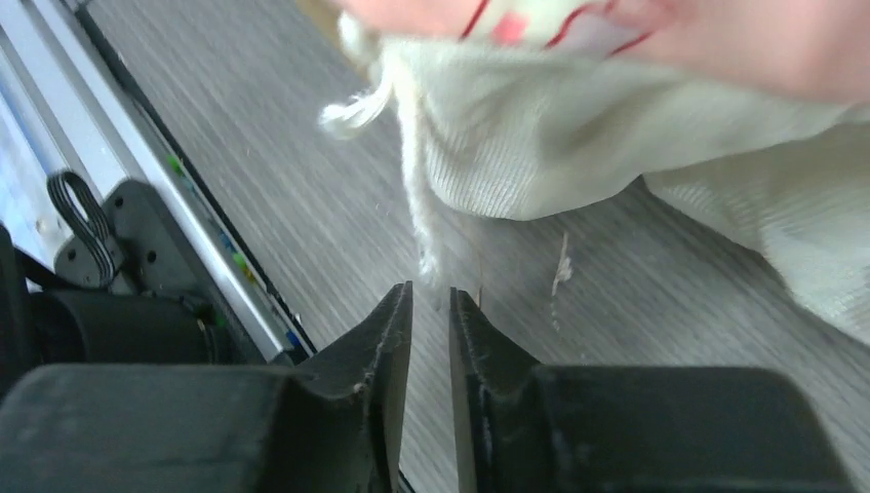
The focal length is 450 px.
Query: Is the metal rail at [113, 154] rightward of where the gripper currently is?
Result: no
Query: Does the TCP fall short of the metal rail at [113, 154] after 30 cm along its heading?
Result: no
